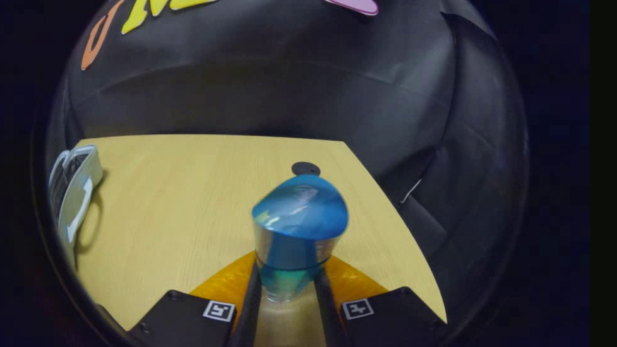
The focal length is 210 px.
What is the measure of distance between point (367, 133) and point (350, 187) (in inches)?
9.56

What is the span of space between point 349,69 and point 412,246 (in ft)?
1.438

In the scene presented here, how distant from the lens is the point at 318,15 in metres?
0.303

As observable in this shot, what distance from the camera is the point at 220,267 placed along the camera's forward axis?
193mm

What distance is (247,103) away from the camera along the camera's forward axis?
424 millimetres

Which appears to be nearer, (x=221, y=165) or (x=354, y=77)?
(x=221, y=165)

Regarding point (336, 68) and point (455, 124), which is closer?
point (336, 68)

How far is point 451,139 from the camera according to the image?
1.814 feet

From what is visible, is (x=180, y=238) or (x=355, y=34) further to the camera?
(x=355, y=34)

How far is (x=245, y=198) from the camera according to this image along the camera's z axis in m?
0.297

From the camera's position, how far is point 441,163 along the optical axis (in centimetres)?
60.1

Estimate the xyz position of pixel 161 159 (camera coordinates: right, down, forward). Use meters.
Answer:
(-0.310, -0.031, 0.339)

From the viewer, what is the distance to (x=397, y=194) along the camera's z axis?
730 mm

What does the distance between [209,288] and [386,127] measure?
1.872ft

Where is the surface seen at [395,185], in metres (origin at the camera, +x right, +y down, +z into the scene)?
(0.328, 0.055, 0.696)

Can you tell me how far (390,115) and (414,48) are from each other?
25.0 centimetres

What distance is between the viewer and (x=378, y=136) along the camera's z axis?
544 mm

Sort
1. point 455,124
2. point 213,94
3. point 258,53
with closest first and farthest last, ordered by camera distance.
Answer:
1. point 258,53
2. point 213,94
3. point 455,124

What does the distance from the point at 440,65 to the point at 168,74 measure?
77.7 centimetres

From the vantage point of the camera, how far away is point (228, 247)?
22.0 cm

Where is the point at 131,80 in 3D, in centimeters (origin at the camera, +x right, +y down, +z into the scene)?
(-45.8, -27.4, 30.2)

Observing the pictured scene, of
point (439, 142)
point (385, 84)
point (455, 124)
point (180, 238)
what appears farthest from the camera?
point (439, 142)

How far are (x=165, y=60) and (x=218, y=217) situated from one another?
43.0 cm
